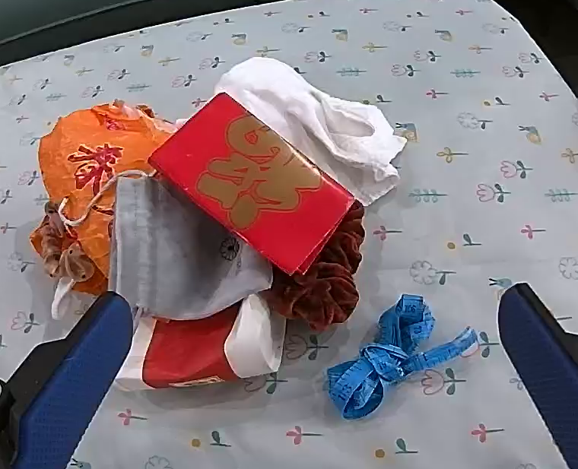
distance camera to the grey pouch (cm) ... 24
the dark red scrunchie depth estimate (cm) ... 25
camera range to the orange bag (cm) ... 26
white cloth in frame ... yes
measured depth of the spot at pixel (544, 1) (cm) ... 106
